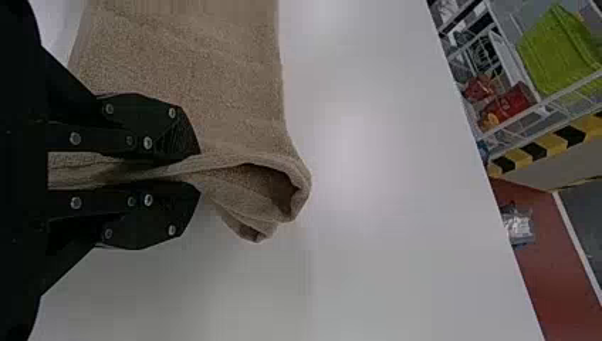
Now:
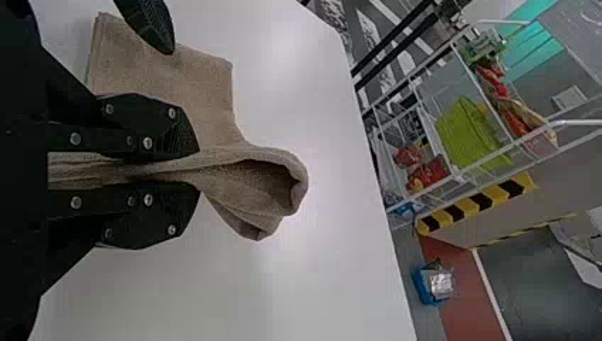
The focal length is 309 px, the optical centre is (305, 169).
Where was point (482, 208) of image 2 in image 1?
[570, 143]
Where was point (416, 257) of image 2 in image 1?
hidden
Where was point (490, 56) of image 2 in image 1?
out of view
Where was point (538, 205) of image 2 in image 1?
out of view
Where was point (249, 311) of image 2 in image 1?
[332, 245]
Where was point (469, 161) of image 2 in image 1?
[560, 85]
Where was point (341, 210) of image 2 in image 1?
[423, 136]
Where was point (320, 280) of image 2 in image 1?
[407, 213]
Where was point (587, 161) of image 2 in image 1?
out of view
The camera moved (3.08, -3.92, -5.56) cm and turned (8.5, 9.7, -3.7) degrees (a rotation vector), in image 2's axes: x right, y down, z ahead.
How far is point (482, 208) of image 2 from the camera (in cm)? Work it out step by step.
In image 1: (570, 143)
Lens distortion: small
Without the rotation = (570, 143) rotated by (-8.5, -9.7, 3.7) degrees = (490, 203)
Parallax in x = 490 - 482 = 8 px, too small to triangulate
Estimated depth ~ 200.5 cm
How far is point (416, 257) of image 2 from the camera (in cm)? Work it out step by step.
In image 1: hidden, so can't triangulate
Estimated depth ~ 206.5 cm
